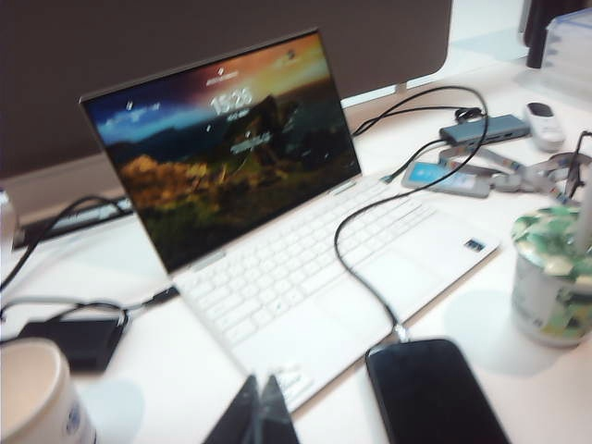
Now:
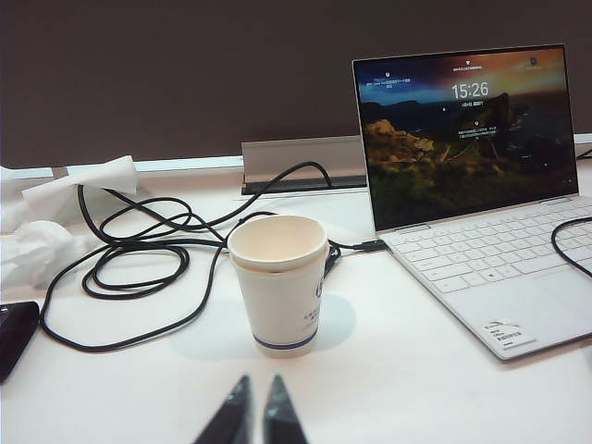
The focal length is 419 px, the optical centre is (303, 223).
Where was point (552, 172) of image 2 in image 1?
[333, 160]
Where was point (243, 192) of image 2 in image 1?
[16, 245]
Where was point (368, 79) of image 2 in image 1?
[107, 116]
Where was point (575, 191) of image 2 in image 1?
[359, 172]
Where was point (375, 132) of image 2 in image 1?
[134, 173]
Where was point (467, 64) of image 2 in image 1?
[220, 74]
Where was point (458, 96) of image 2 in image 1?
[220, 111]
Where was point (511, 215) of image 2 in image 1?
[301, 217]
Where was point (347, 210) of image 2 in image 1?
[139, 247]
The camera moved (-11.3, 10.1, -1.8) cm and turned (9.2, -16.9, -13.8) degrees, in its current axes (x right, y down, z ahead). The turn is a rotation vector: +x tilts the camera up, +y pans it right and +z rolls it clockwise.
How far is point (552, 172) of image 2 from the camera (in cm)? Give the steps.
In image 1: (333, 160)
Lens distortion: small
With the camera's turn undone = (333, 160) rotated by (-9.2, 16.9, 13.8) degrees = (469, 251)
Shift in x = 469 - 552 = -83 px
Pixels from centre = 469 - 303 = 166 px
Depth = (focal length × move right - pixels from centre × move ahead) / shift = (419 × (-11.3) - 166 × (-1.8)) / (-83) = (-4734.7 - (-298.8)) / (-83) = -4435.9 / (-83) = 53.4 cm
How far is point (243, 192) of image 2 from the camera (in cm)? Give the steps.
In image 1: (16, 245)
Lens distortion: small
With the camera's turn undone = (16, 245) rotated by (-9.2, 16.9, 13.8) degrees = (164, 258)
Shift in x = 164 - 243 = -79 px
Pixels from centre = 164 - 303 = -139 px
Depth = (focal length × move right - pixels from centre × move ahead) / shift = (419 × (-11.3) - (-139) × (-1.8)) / (-79) = (-4734.7 - 250.2) / (-79) = -4984.9 / (-79) = 63.1 cm
